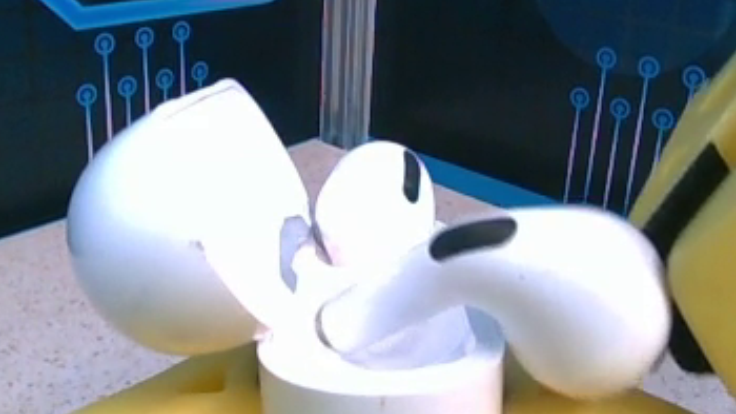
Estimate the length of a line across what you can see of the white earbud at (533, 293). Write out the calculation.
Real size ≈ 2.3 cm
Opposite edges: (394, 267), (669, 319)
Size in the image = sqrt((669 - 394)^2 + (319 - 267)^2) = 280 px
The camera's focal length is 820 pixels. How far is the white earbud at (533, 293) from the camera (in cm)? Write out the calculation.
Distance from the camera = focal length * real size / size in the image = 820 * 2.3 / 280 = 6.7 cm
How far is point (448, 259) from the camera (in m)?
0.066
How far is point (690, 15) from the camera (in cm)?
61.9
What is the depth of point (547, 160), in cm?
72.8
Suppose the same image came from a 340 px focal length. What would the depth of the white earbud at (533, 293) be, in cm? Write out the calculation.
Distance from the camera = focal length * real size / size in the image = 340 * 2.3 / 280 = 2.8 cm
